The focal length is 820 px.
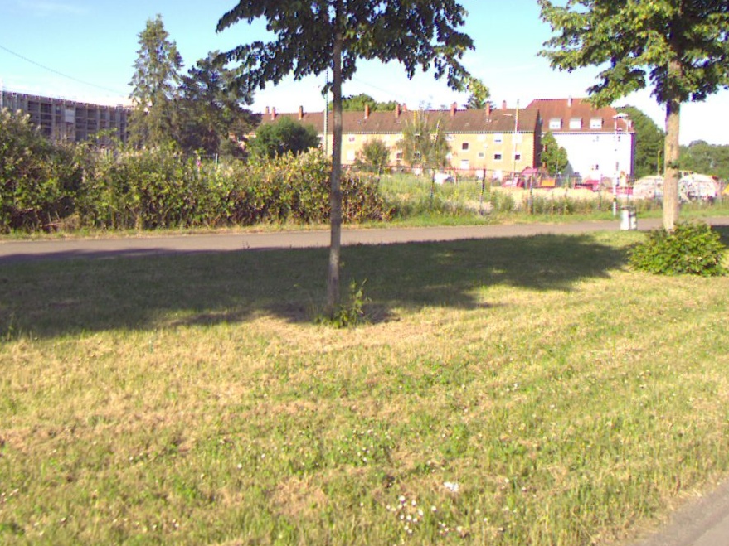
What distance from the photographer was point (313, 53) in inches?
376

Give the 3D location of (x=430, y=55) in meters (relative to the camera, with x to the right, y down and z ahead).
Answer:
(0.74, -2.44, 9.75)

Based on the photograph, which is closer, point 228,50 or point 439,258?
point 228,50

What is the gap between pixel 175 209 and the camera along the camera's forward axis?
66.2 ft

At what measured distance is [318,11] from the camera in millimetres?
9619

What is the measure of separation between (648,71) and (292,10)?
11151 mm

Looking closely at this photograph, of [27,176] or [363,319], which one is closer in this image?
[363,319]

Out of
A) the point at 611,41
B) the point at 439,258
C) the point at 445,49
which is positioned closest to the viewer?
the point at 445,49

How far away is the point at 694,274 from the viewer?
1564 centimetres

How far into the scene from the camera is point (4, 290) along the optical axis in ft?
30.4

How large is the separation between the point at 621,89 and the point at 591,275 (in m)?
4.85

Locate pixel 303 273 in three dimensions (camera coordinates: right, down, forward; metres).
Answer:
(-0.95, 0.00, 12.78)

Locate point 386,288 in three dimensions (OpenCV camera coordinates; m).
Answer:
(0.26, 0.20, 11.98)

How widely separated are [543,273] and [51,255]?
8.43 meters

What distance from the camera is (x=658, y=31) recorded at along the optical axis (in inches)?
605

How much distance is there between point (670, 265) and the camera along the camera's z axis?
16378 mm

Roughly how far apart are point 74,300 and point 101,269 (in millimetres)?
2174

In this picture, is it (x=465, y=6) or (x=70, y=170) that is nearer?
(x=465, y=6)

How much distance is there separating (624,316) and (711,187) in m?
53.9

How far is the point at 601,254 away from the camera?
18.5 meters

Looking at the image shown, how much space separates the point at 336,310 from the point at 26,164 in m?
10.8

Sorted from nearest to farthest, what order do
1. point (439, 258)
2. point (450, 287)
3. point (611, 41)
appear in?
point (450, 287) < point (439, 258) < point (611, 41)

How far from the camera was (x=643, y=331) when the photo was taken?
9.12 meters
